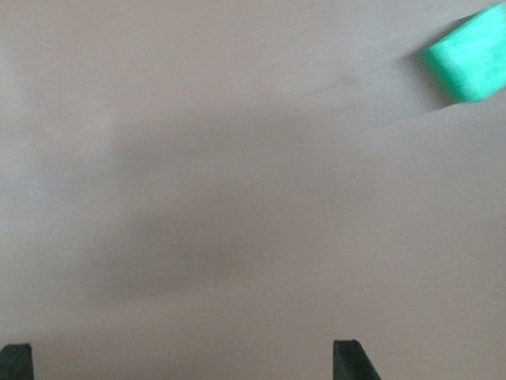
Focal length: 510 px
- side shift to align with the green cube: 7.7 inches right.
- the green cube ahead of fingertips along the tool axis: 7.3 inches.
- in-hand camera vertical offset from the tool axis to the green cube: 4.5 inches up.
